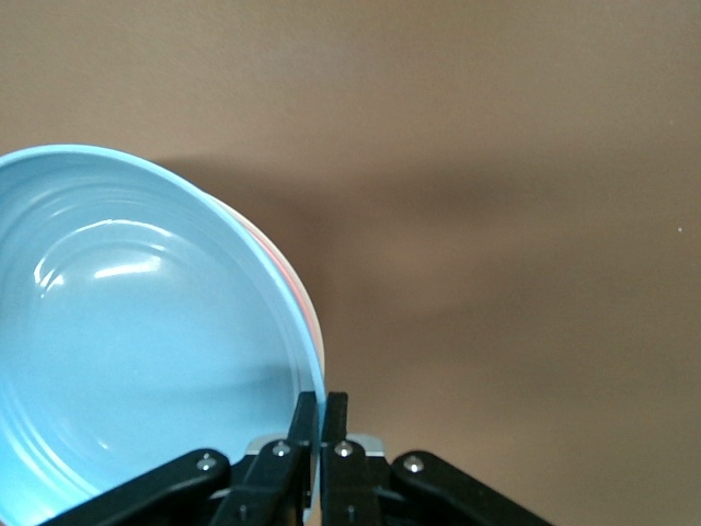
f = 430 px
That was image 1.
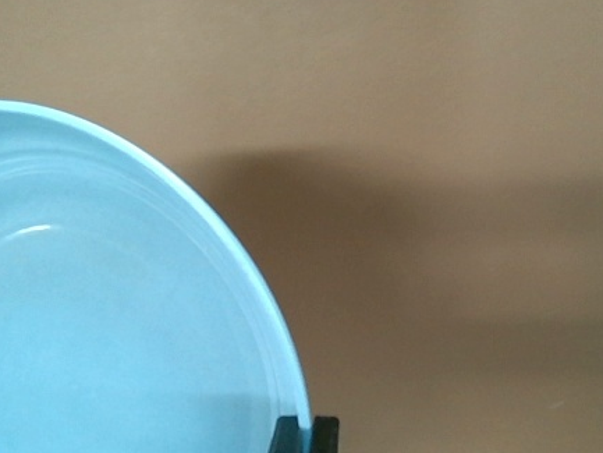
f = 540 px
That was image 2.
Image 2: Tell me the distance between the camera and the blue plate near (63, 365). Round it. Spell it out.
twenty centimetres
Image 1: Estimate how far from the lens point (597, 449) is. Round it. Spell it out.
twenty-seven centimetres
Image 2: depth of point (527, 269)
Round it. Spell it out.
twenty-nine centimetres
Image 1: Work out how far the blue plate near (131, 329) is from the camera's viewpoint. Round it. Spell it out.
eighteen centimetres
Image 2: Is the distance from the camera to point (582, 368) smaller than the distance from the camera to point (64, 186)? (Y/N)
N
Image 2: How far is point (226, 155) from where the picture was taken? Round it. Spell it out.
thirty-one centimetres
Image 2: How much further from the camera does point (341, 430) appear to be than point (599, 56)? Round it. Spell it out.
seven centimetres
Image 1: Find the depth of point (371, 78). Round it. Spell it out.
twenty centimetres
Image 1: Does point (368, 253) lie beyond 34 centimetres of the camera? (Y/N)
N
